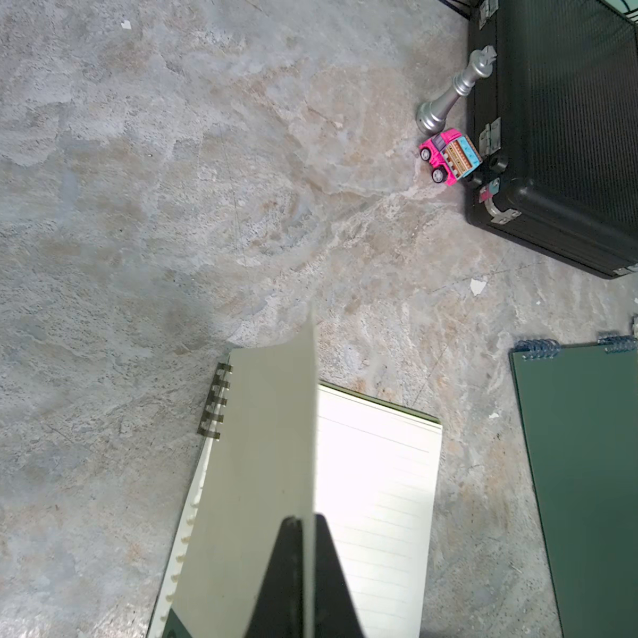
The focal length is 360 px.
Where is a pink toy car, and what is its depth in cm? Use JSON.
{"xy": [450, 151], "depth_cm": 32.2}
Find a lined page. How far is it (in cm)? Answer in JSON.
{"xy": [379, 448], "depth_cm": 27.3}
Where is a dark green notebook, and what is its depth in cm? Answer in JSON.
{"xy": [577, 386], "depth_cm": 35.8}
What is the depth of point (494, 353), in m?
0.333
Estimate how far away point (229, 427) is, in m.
0.225
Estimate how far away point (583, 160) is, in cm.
33.1
